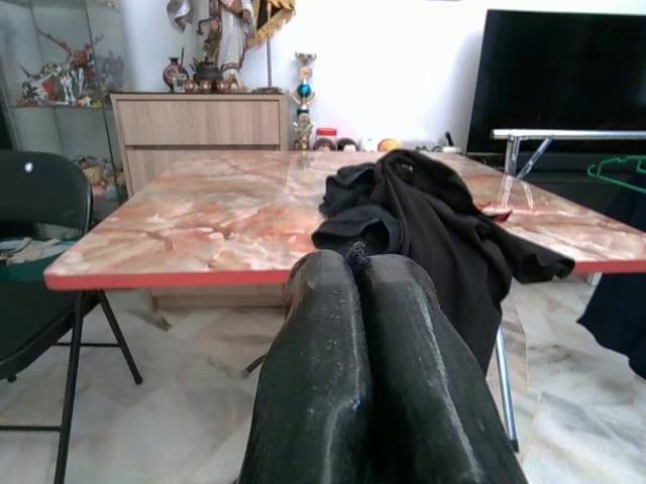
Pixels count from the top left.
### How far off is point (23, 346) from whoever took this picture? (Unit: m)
0.816 m

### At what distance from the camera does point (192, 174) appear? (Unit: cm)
91.0 cm

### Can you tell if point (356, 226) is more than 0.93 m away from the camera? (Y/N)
N

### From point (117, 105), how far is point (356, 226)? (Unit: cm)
118.6 cm

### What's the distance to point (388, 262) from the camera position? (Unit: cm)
8.2 cm

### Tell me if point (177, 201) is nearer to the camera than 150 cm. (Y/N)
Y

